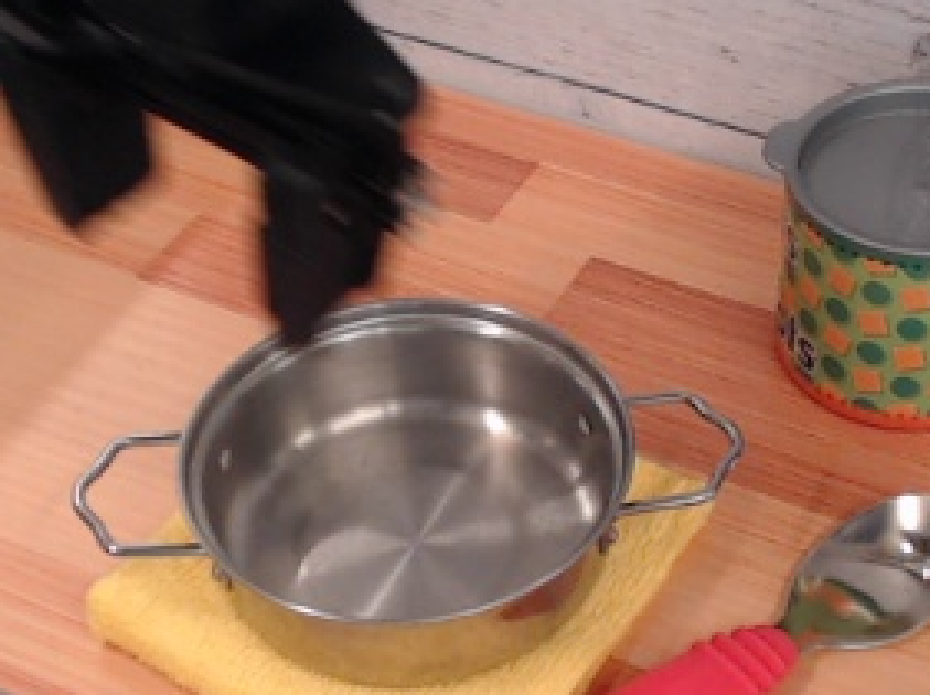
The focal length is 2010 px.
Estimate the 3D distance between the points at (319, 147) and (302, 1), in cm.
2.7
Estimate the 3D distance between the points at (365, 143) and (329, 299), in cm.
4.5
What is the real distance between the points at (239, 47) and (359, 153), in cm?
2.8
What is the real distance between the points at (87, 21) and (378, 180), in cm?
7.1
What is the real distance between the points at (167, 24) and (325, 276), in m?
0.054
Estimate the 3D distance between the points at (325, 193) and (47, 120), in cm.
6.9
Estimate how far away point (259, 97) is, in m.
0.372
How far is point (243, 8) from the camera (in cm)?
35.7
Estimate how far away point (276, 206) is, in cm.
36.4
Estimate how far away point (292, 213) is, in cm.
36.3
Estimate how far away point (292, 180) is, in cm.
35.7
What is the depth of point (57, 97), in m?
0.391
